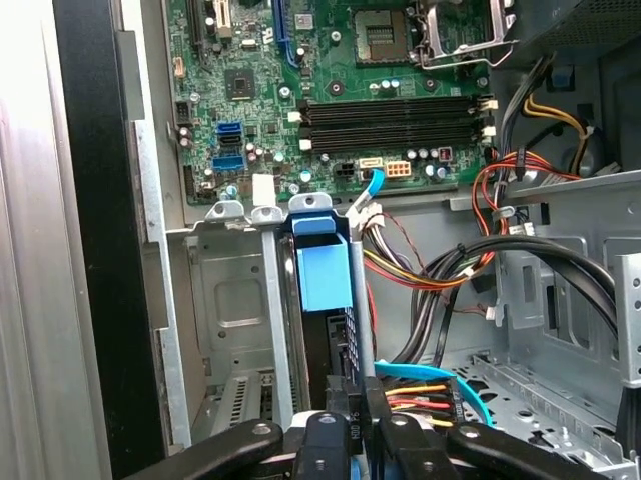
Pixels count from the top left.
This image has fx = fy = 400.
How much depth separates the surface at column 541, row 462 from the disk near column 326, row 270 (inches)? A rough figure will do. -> Approximately 3 in.
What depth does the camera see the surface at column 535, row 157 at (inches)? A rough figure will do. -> Approximately 11 in.
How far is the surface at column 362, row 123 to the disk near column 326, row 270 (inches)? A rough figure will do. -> Approximately 7 in.
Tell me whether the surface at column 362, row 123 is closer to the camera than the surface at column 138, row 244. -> No.
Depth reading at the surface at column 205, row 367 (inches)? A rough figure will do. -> Approximately 12 in.
